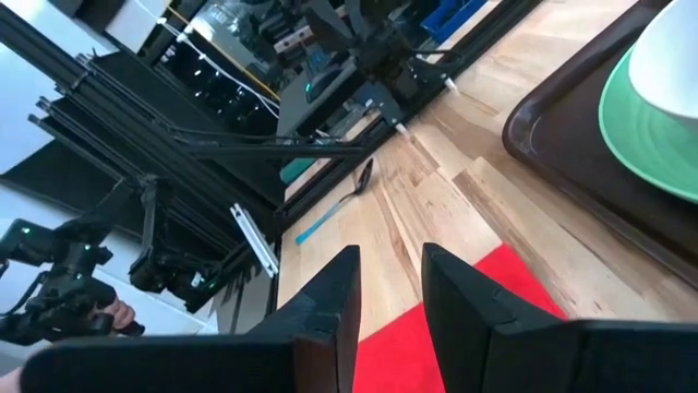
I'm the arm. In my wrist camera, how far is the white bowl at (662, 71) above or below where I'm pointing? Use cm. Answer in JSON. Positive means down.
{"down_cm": -5.2}

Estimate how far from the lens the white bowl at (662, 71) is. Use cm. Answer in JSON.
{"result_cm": 24.1}

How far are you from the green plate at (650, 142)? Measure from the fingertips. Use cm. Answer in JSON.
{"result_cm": 26.2}

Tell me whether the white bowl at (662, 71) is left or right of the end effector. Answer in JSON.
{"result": "right"}

